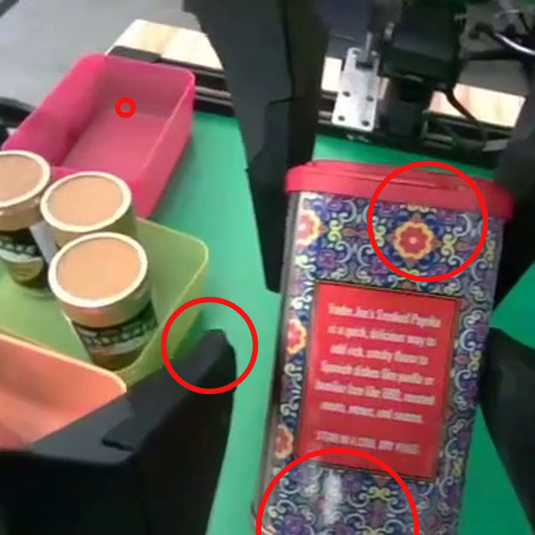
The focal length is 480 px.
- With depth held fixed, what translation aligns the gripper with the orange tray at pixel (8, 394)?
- left 228 mm, down 145 mm
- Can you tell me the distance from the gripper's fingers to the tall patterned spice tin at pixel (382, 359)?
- 15 mm
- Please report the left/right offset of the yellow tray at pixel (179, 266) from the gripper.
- left 121 mm
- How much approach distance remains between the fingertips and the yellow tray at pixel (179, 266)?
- 288 mm
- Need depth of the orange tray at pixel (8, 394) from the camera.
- 344 mm
